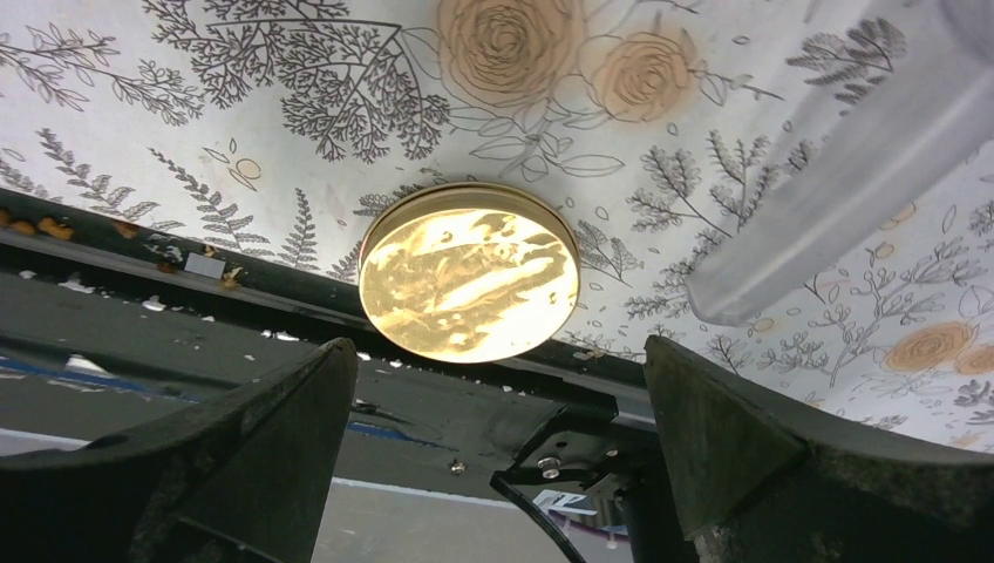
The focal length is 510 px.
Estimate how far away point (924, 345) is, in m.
0.251
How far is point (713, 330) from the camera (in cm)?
23.3
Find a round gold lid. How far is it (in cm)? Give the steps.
Location: (467, 255)
Opposite edges: (360, 272), (578, 272)
Apparent size = 578 − 360 = 218 px
Physical size ≈ 7.8 cm
Depth = focal length × physical size ÷ apparent size = 510 × 7.8 ÷ 218 = 18.2 cm
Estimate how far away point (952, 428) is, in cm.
31.5
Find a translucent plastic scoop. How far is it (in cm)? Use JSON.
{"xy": [919, 123], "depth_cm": 16.3}
